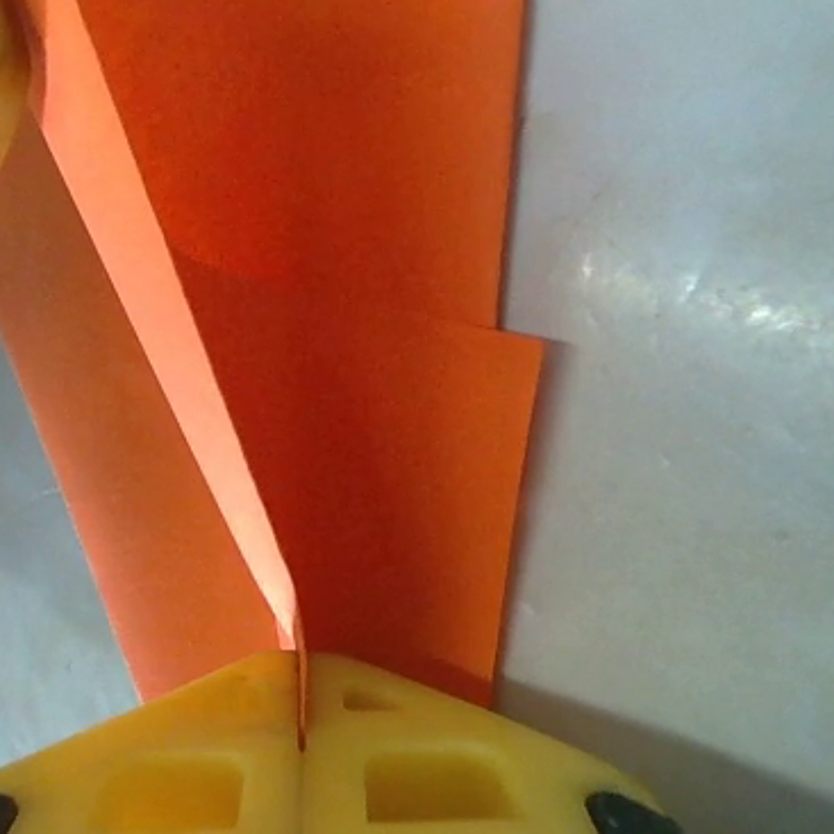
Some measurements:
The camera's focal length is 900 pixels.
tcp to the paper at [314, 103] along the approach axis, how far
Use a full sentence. Moving straight along its axis, the tool tip reaches the level of the paper at [314, 103] after 2.1 centimetres.
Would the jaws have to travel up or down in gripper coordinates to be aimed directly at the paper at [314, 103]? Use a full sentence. In the gripper frame, the vertical direction toward the paper at [314, 103] is up.
